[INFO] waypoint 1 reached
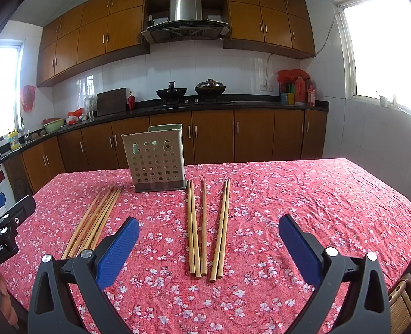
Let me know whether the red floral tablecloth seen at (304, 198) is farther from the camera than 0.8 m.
nope
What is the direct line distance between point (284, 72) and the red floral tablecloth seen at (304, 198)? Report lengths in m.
I'd say 2.05 m.
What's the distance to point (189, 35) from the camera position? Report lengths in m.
Approximately 1.42 m.
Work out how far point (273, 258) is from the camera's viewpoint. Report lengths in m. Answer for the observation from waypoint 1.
I'd estimate 0.20 m.
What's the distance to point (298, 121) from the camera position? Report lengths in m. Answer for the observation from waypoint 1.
1.50 m or so.
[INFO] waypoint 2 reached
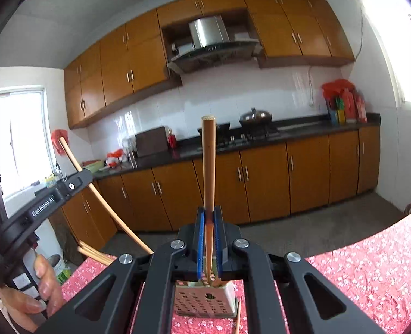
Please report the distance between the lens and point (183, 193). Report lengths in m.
It's about 1.43 m away.
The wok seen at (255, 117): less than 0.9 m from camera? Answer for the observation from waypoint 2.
nope
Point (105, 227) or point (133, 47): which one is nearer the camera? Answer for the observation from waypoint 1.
Point (105, 227) is closest.
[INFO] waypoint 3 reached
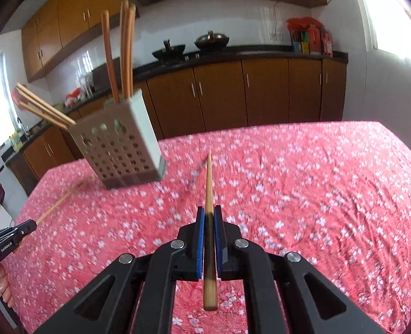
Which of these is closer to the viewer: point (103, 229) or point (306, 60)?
Looks like point (103, 229).
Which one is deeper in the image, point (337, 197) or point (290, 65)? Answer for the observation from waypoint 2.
Farther: point (290, 65)
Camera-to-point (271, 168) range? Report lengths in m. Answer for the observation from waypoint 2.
Close to 1.25 m.
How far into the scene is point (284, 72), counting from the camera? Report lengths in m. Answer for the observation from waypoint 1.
Its depth is about 1.72 m.
